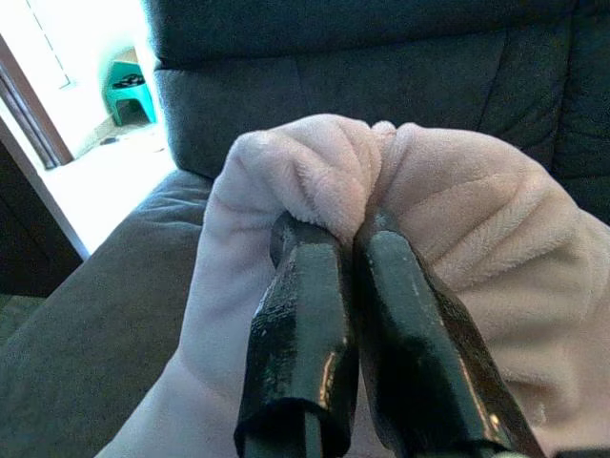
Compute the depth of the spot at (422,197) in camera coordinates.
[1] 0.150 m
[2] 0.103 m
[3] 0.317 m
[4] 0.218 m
2

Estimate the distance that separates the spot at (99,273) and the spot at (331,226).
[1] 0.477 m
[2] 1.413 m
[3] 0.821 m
1

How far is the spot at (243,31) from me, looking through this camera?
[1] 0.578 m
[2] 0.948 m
1

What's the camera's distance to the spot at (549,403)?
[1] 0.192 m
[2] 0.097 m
2

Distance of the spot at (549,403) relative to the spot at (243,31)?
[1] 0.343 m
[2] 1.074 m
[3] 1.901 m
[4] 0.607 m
4

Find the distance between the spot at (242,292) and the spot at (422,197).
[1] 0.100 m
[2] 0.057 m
2

